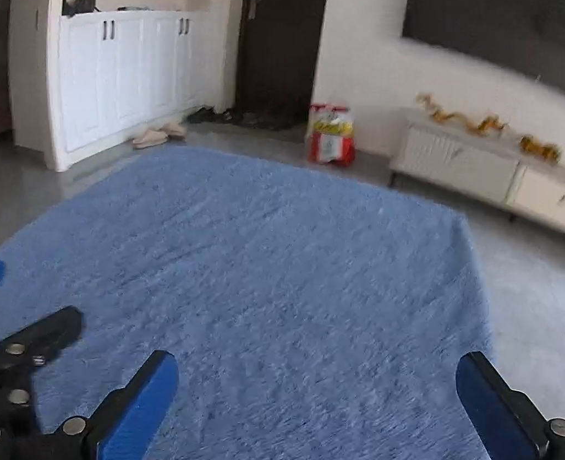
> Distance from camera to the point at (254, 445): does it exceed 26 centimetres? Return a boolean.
False
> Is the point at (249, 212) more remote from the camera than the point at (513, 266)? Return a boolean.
False
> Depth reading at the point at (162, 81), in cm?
234
